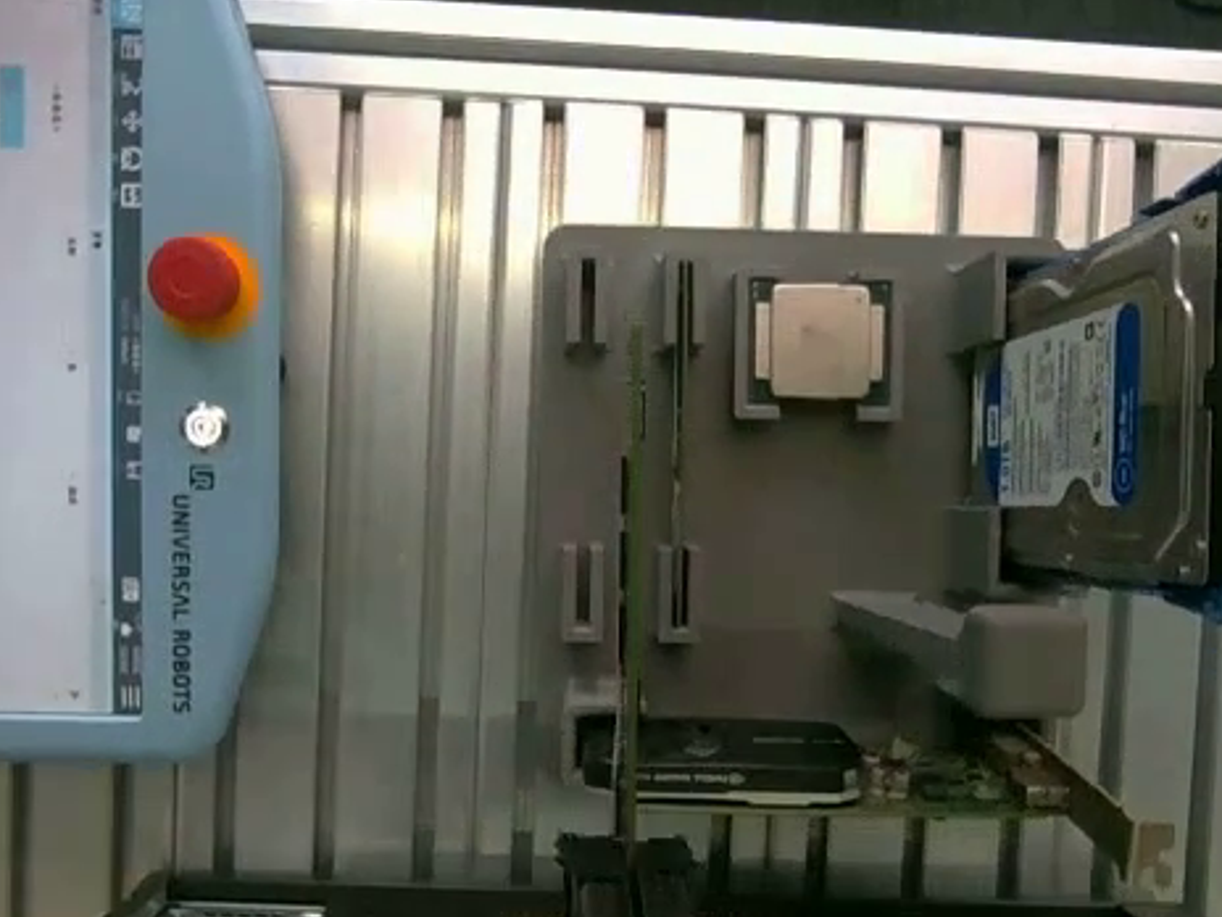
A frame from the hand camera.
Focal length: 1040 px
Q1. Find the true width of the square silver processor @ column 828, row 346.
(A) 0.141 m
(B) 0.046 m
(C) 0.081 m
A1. (B) 0.046 m

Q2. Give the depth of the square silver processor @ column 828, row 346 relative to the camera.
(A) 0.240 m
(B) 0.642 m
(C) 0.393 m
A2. (C) 0.393 m

